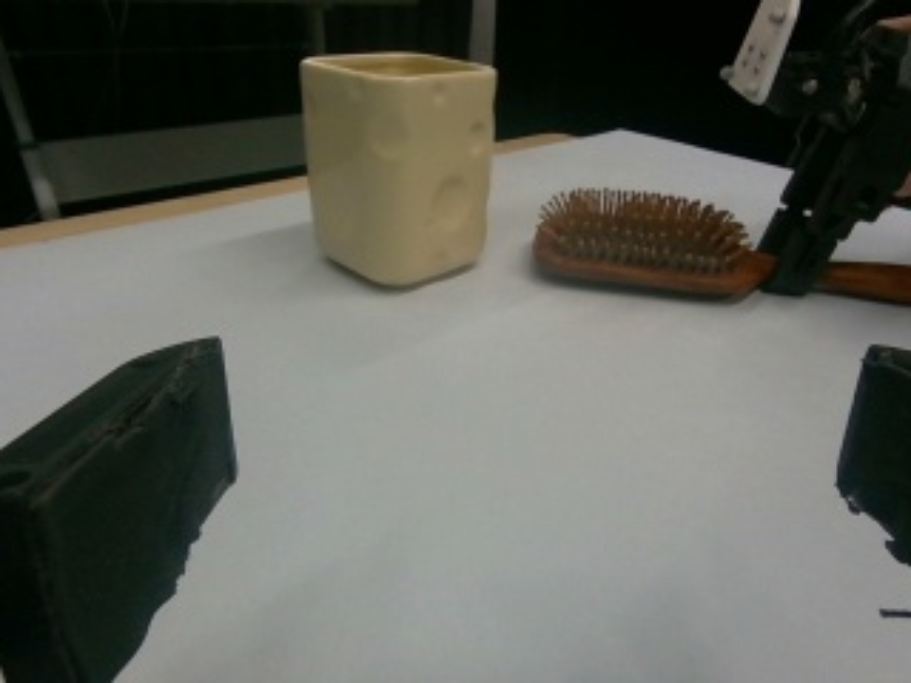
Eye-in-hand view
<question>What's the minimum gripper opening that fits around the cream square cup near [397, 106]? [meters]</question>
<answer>roughly 0.099 m</answer>
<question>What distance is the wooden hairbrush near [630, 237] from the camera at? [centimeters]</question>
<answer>Roughly 34.9 cm.</answer>
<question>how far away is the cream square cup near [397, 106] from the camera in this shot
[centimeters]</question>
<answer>Around 28.8 cm.</answer>
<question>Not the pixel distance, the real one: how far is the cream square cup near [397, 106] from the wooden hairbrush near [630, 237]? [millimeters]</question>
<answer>approx 147 mm</answer>
